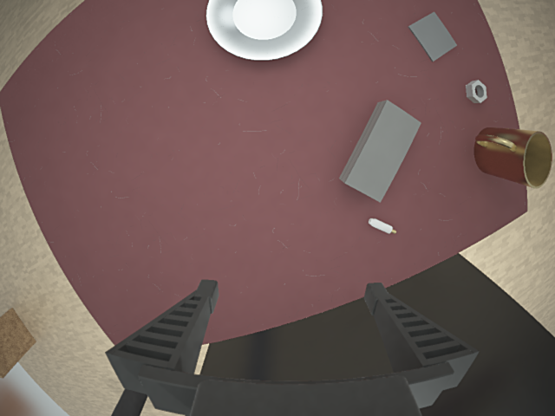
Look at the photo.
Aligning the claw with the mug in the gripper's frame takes 0.309 meters to the right and 0.075 meters up.
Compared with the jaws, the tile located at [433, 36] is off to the right.
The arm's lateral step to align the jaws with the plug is 0.144 meters to the right.
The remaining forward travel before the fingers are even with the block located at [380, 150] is 0.208 meters.
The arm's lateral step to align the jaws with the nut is 0.314 meters to the right.
